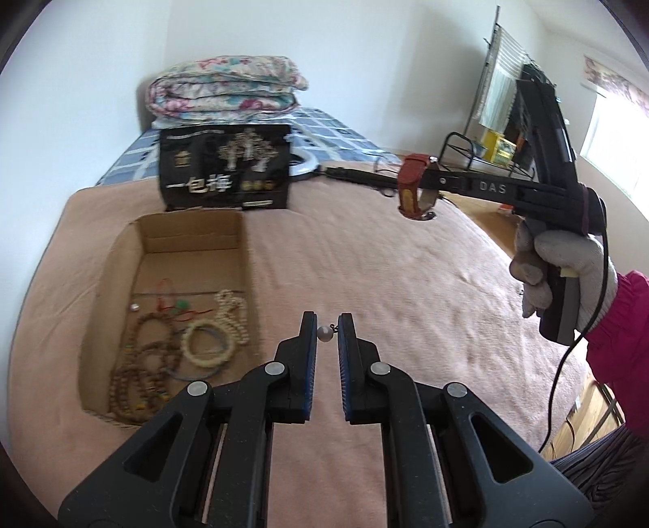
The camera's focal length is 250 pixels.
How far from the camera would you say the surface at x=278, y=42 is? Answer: Roughly 1103mm
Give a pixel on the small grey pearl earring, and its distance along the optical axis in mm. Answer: x=324, y=333, 125mm
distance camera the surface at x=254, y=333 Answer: Roughly 214mm
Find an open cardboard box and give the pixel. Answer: x=121, y=252
